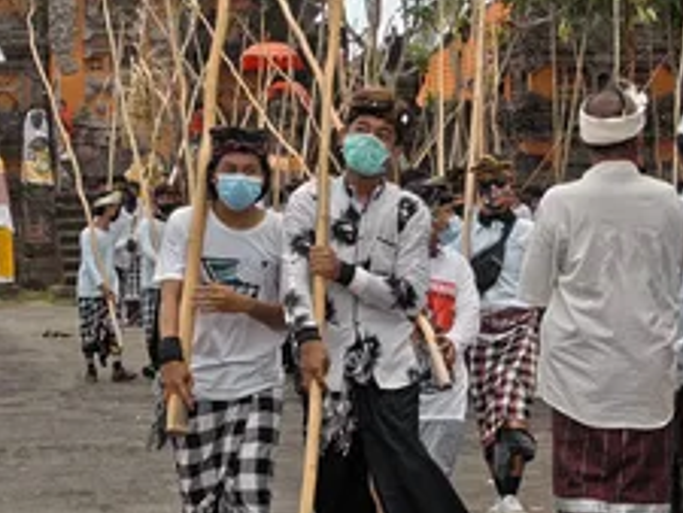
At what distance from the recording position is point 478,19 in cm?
1318

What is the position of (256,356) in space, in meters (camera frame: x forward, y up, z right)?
(8.89, -0.33, -0.28)

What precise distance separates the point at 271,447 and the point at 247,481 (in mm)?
160

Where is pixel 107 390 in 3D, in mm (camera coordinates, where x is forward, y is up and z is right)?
(22109, -1090, -1908)

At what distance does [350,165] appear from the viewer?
8.92 metres

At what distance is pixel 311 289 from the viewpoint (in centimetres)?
877

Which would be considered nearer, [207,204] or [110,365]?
[207,204]

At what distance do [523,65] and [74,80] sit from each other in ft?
41.8

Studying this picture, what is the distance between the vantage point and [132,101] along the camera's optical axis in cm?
2440

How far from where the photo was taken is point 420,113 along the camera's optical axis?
2532cm

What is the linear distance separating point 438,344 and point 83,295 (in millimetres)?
13996

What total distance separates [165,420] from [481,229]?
4973 millimetres

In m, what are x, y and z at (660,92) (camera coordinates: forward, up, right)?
(30.51, 1.84, 3.58)

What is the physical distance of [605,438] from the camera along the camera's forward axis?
8831 mm

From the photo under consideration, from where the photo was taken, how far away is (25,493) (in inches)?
572

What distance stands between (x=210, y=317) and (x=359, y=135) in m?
0.78

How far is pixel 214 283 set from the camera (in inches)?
346

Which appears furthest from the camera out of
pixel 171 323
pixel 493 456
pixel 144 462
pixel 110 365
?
pixel 110 365

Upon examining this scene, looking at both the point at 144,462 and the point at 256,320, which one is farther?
the point at 144,462

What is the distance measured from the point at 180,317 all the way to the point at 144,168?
1092cm

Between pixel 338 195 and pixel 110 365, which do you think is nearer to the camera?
pixel 338 195

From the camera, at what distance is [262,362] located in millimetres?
8901

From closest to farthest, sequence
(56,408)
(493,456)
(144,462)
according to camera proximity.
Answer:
(493,456) < (144,462) < (56,408)
